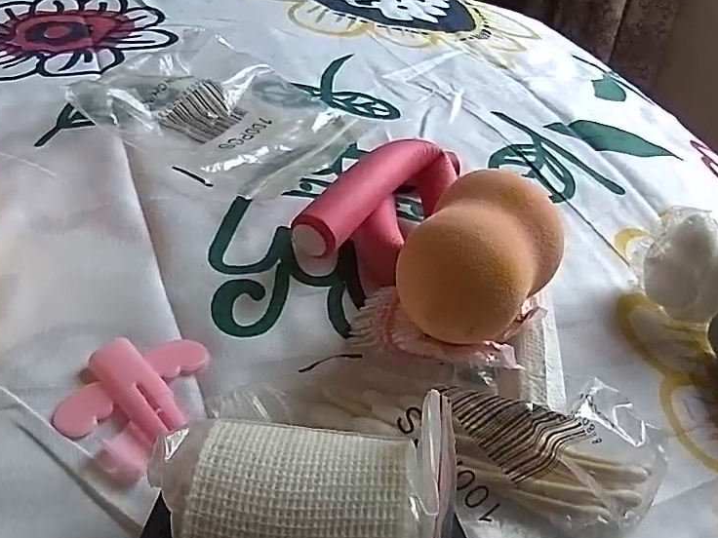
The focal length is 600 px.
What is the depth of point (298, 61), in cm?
30.1
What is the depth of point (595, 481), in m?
0.131
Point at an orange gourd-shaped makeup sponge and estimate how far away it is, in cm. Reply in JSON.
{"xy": [491, 249], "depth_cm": 13.5}
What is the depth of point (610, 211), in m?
0.246
